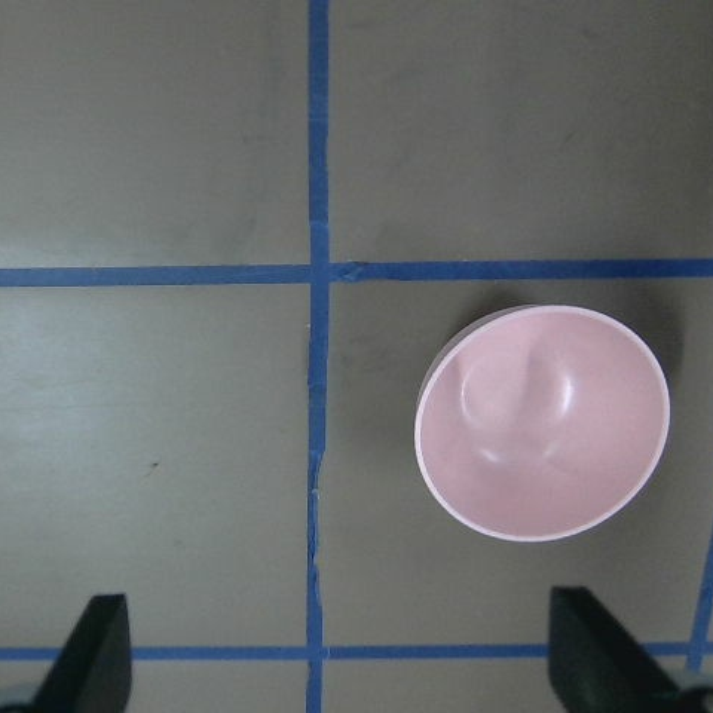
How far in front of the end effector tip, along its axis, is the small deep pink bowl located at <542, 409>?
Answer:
About 21.9 cm.
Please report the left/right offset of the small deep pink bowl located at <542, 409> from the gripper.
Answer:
12.7 cm to the right.
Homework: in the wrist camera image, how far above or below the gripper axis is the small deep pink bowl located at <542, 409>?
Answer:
0.8 cm up.
